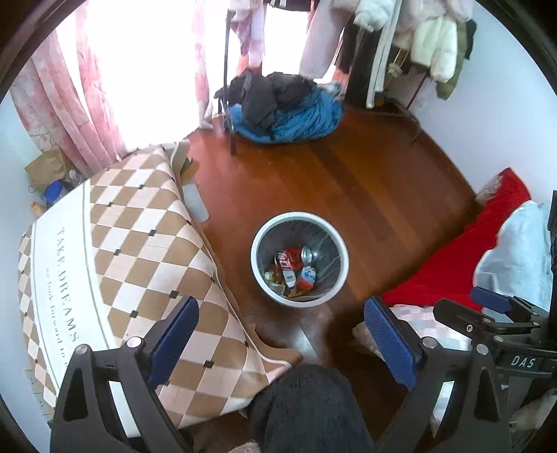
1. Estimate the camera's range to pixel [371, 130]. I need it in inches.
Approximately 47.8 inches.
2. How far back from the lens is pixel [420, 136]? I need it in inches.
Depth: 51.2 inches.
3. is the camera less than 5 inches away from pixel [124, 301]
(Y/N)
N
4. Is pixel [365, 169] nearer to the camera than pixel [224, 258], or the other way round?
Pixel [224, 258] is closer.
5. What's the depth of pixel [292, 155] in this frame? I need it in inches.
I'd say 39.7 inches.
6. Give me the range from the camera to pixel [224, 268]. I need it in inches.
About 29.3 inches from the camera.
